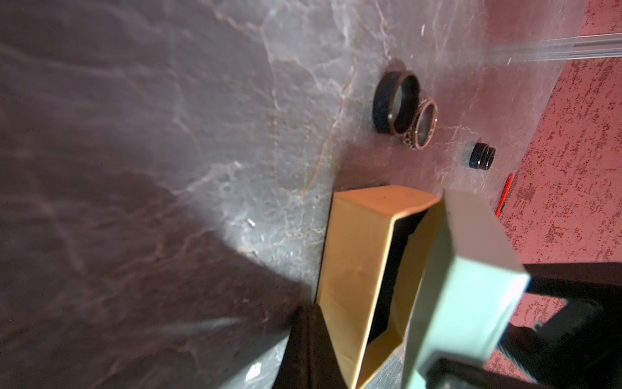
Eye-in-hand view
Operator: Say the depth of the tan box located at (366, 211).
Robot: 7.4 centimetres, roughly.
Operator: Find how much the tan box located at (366, 211) is above or below the end effector axis, per the wrist camera.
Robot: You need 4.9 centimetres up.
Operator: L/R offset to the tan box located at (366, 211) from the tips?
Robot: About 1.9 centimetres to the right.
